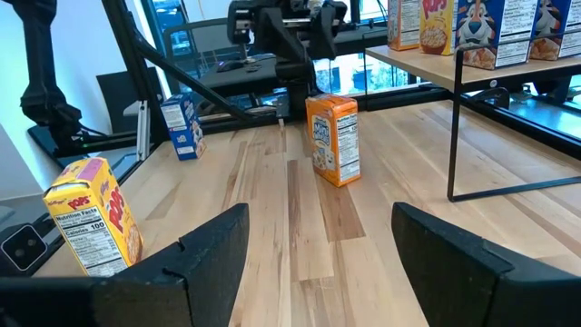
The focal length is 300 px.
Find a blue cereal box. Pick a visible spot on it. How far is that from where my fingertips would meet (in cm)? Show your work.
Where the fingertips would meet: at (325, 214), depth ≈ 10.9 cm
Blue cereal box: at (182, 122), depth ≈ 57.5 cm
Ahead = object depth − fingertip depth = 57.5 − 10.9 = 46.6 cm
Right of the fingertips ≈ -23.4 cm
Down from the fingertips ≈ -10.0 cm
Distance = √(ahead² + right² + down²) = √(46.6² + (-23.4)² + (-10.0)²) = 53.1 cm
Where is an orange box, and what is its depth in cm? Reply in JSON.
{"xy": [400, 44], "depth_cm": 55.1}
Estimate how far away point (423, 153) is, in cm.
49.4
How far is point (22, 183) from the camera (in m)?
2.489
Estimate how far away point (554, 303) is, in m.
0.046
